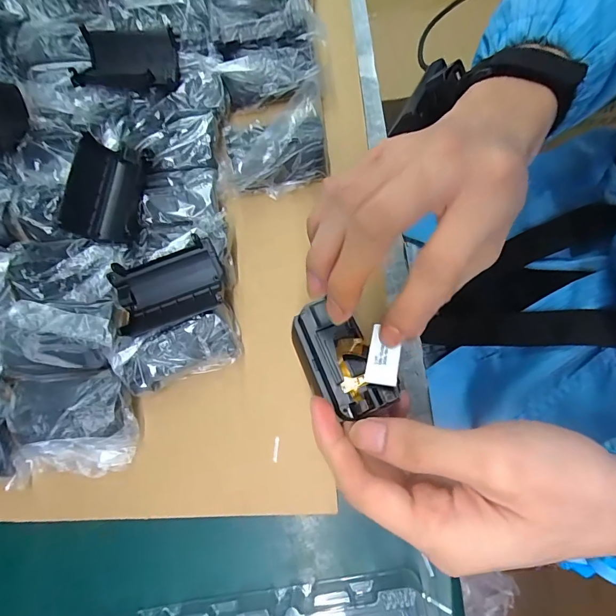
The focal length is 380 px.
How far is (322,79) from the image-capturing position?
293mm

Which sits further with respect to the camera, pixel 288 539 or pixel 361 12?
pixel 361 12

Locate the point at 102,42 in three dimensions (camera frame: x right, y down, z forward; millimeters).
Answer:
(-156, -202, 291)

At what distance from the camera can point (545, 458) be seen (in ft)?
0.48

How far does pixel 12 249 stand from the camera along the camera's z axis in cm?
27.4

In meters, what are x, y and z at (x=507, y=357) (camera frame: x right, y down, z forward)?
(0.187, 0.046, 0.358)

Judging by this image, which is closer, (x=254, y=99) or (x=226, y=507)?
(x=226, y=507)

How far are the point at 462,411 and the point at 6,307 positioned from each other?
0.39 meters

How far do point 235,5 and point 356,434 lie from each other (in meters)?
0.32

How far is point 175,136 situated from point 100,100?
0.213 ft

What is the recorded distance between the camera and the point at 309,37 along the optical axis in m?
0.28

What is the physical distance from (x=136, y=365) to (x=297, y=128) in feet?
0.64

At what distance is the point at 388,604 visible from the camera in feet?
0.73

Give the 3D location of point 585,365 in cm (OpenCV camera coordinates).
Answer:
(22.6, 4.7, 31.3)

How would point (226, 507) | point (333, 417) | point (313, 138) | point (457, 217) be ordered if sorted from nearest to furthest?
point (457, 217) < point (333, 417) < point (226, 507) < point (313, 138)

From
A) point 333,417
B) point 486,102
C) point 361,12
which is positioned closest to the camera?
point 333,417

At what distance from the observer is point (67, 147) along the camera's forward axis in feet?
0.92

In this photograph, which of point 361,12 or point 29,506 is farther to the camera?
point 361,12

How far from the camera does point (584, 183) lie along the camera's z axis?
1.136ft

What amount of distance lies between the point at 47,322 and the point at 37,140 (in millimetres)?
144

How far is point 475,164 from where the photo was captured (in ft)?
0.52

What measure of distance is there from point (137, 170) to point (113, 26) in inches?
4.60

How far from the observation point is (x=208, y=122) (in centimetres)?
28.5
